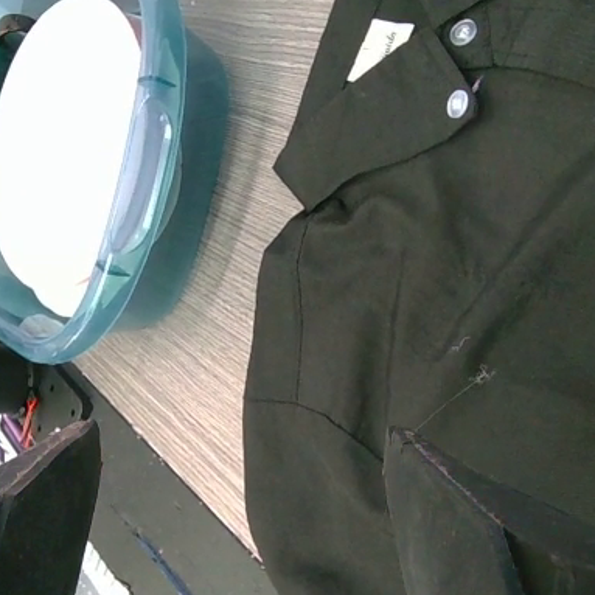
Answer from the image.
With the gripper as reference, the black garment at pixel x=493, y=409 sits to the right.
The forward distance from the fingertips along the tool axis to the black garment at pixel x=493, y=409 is 69mm.
